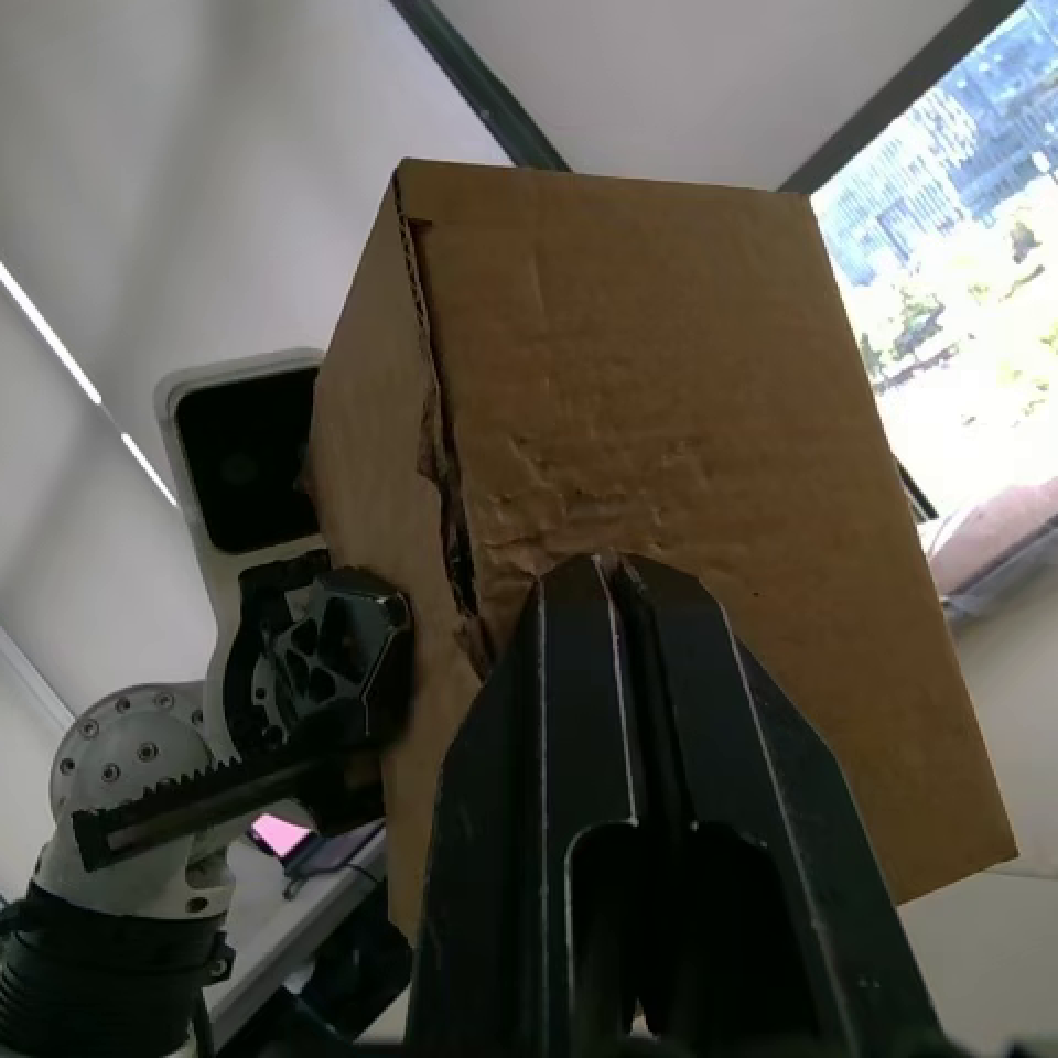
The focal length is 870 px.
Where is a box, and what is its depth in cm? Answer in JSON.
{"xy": [578, 364], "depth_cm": 11.2}
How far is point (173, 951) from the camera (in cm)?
24.7
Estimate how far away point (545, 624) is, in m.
0.077
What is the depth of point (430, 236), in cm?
10.8
